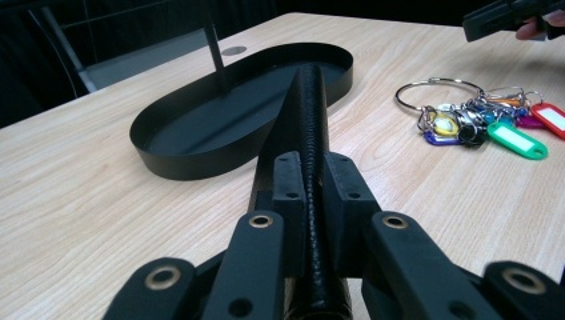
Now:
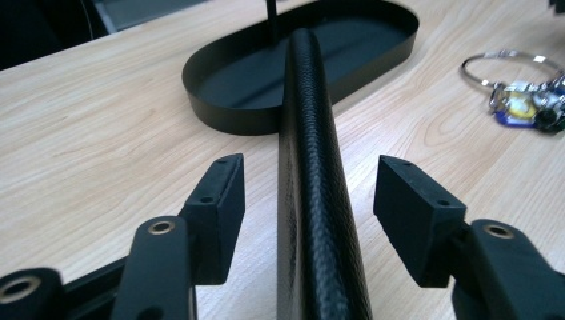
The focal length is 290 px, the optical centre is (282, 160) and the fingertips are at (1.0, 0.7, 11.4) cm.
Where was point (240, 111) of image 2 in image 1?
[190, 156]
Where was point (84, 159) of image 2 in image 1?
[30, 220]
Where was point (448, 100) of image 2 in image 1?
[383, 127]
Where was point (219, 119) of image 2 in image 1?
[167, 167]
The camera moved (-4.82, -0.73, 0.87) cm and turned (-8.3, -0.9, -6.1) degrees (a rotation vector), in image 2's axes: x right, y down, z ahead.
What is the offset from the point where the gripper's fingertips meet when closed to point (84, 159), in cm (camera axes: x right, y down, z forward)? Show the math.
Match in image 1: (30, 220)
Lens distortion: small
Corrected for the turn = (30, 220) rotated by (8.3, 0.9, 6.1) degrees = (38, 151)
Shift in x = 38 - 84 = -46 px
Pixels from centre = 38 - 282 = -244 px
Depth = (focal length * move right - pixels from centre * move ahead) / shift = (290 * (-4.82) - (-244) * 0.87) / (-46) = (-1397.8 - (-212.28)) / (-46) = -1185.52 / (-46) = 25.8 cm
Right of the camera ≈ -17.8 cm
Down from the camera ≈ -0.1 cm
From the fingertips = (right, down, depth) - fingertips = (-17.8, -0.1, 25.8) - (1.0, 0.7, 11.4) = (-18.8, -0.8, 14.4) cm
Between the fingers? no
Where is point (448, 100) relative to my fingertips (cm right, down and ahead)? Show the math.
Match in image 1: (383, 127)
Lens distortion: small
Corrected for the turn = (383, 127) rotated by (8.3, 0.9, 6.1) degrees = (396, 95)
Shift in x = 396 - 448 = -52 px
Pixels from centre = 396 - 282 = 114 px
Depth = (focal length * move right - pixels from centre * move ahead) / shift = (290 * (-4.82) - 114 * 0.87) / (-52) = (-1397.8 - 99.18) / (-52) = -1496.98 / (-52) = 28.8 cm
Right of the camera = (x - centre x) * depth / focal length = (448 - 282) * 28.8 / 290 = 16.5 cm
Down from the camera = (y - centre y) * depth / focal length = (100 - 160) * 28.8 / 290 = -6.0 cm
From the fingertips = (right, down, depth) - fingertips = (16.5, -6.0, 28.8) - (1.0, 0.7, 11.4) = (15.5, -6.7, 17.4) cm
Between the fingers? no
